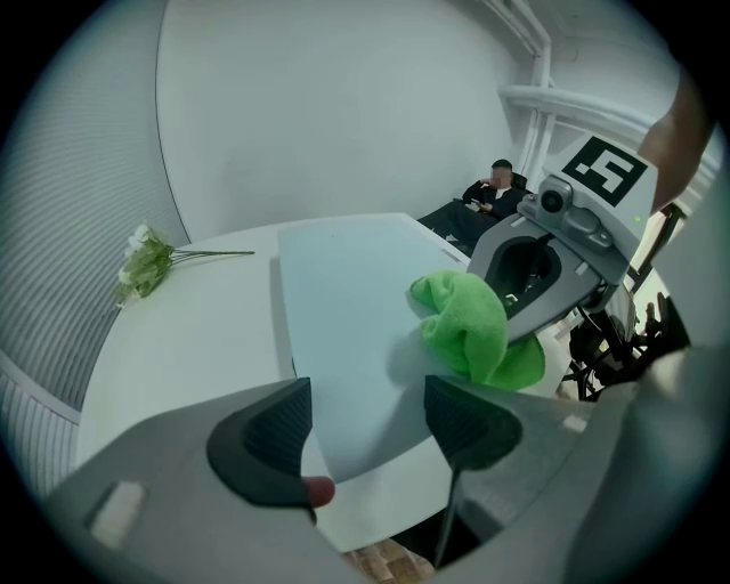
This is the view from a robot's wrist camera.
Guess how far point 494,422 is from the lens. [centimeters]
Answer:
4
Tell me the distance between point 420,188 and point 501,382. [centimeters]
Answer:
159
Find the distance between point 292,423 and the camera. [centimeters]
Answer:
6
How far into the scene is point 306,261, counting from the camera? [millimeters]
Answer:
154
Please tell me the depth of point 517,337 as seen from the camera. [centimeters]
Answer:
9
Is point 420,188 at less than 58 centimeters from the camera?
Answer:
no
